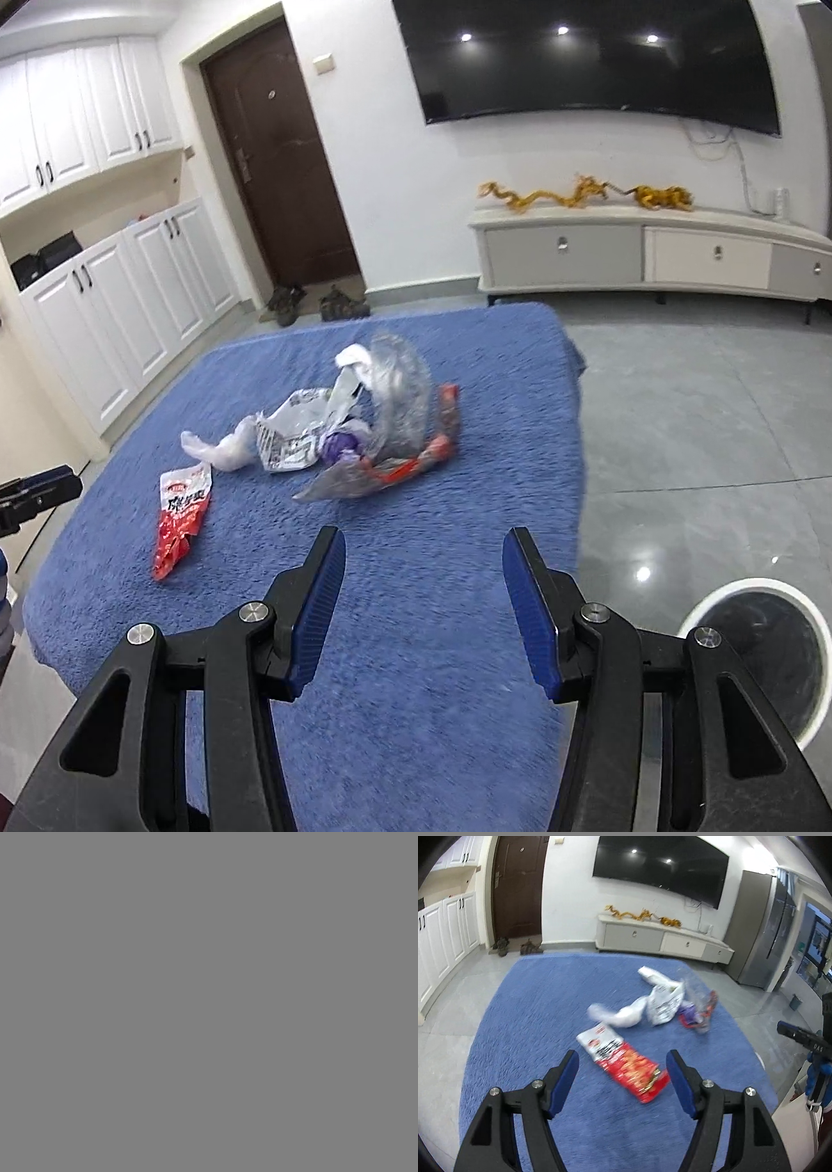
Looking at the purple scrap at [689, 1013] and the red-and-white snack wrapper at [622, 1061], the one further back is the purple scrap.
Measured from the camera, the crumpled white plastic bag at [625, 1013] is 26.4 centimeters away.
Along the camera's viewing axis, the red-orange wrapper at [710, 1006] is 33.3 centimeters out.
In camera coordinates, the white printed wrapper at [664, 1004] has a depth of 31.4 centimeters.
